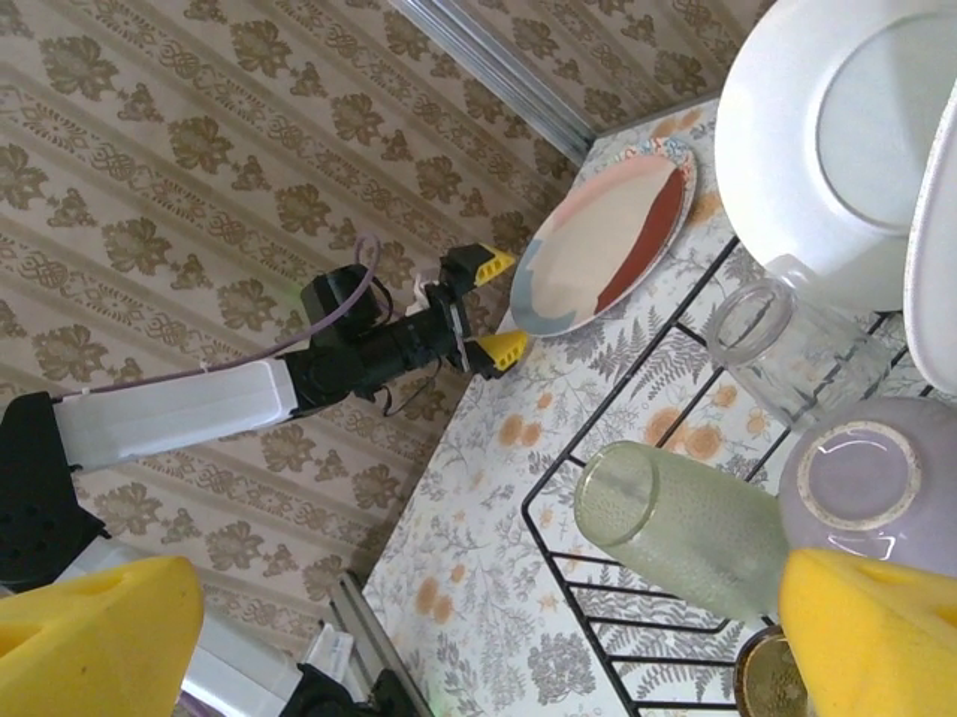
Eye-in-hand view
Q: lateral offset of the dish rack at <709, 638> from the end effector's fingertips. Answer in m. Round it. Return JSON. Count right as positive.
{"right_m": 0.14}
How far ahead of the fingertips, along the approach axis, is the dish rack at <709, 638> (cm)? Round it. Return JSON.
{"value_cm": 19}
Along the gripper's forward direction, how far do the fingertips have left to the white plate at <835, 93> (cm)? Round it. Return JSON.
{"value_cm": 26}
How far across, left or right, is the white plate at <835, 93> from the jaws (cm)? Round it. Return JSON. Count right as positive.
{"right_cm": 19}
